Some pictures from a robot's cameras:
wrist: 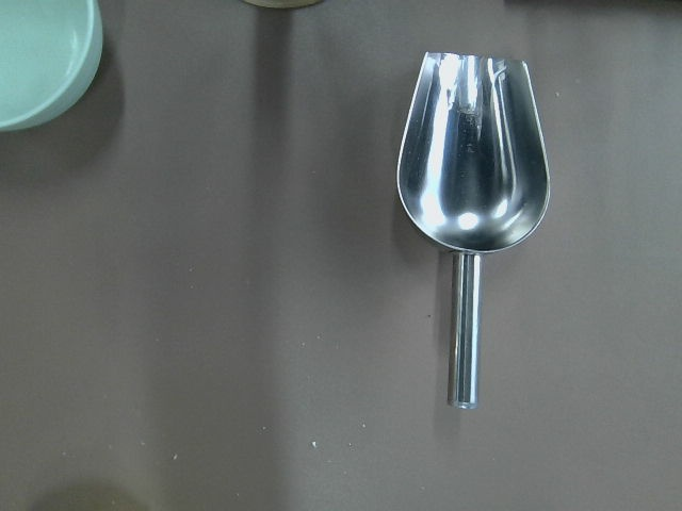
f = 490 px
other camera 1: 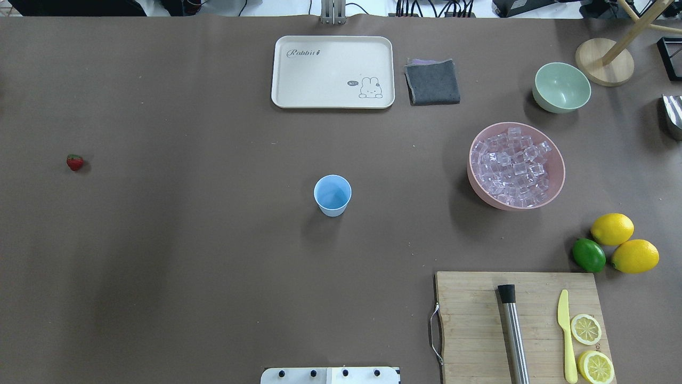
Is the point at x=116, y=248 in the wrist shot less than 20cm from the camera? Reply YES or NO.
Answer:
NO
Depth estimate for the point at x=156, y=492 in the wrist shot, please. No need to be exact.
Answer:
34cm
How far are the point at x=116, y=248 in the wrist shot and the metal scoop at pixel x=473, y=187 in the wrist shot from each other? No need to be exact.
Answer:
25cm
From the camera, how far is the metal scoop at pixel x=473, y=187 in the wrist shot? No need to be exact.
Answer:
32cm
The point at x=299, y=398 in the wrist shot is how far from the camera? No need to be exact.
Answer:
35cm
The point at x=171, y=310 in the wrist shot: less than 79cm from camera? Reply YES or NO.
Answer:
YES
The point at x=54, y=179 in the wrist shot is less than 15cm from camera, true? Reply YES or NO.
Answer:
NO
